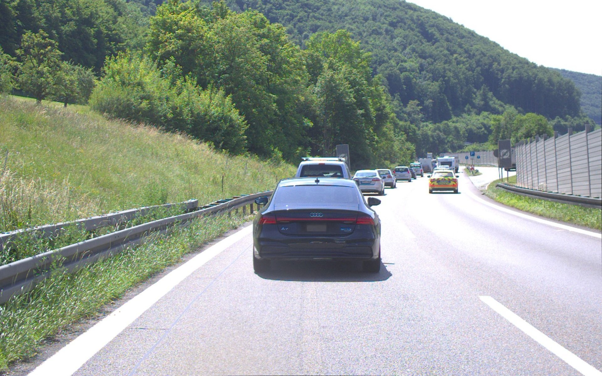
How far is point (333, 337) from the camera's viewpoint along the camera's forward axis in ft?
32.3

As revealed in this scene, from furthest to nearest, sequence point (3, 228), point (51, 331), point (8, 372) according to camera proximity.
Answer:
1. point (3, 228)
2. point (51, 331)
3. point (8, 372)

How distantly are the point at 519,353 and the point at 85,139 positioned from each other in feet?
106

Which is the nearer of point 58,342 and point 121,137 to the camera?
point 58,342

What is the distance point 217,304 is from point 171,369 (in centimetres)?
398

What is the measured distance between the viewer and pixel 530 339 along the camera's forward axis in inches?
386

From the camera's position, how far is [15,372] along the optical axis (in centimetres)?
798

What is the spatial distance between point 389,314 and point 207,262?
6.86 meters

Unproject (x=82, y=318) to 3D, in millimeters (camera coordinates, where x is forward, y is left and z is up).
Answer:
(10421, 2095, -1295)

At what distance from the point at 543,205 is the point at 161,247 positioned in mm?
25440

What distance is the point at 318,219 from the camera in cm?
1473

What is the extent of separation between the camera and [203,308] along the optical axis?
38.9 feet

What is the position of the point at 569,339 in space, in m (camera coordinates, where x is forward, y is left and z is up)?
(9.91, -2.50, -1.42)

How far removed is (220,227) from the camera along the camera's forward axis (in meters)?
22.7

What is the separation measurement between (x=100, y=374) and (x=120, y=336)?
1.80 m

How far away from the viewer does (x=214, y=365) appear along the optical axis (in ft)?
27.6

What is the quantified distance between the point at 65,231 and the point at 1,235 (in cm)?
230

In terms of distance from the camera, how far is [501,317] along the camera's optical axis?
440 inches

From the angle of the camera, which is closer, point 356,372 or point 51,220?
point 356,372

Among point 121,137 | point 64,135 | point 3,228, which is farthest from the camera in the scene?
point 121,137

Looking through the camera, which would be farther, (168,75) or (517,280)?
(168,75)

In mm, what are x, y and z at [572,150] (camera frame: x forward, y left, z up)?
(46306, -11802, 1434)

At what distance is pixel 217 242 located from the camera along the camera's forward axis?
22404mm
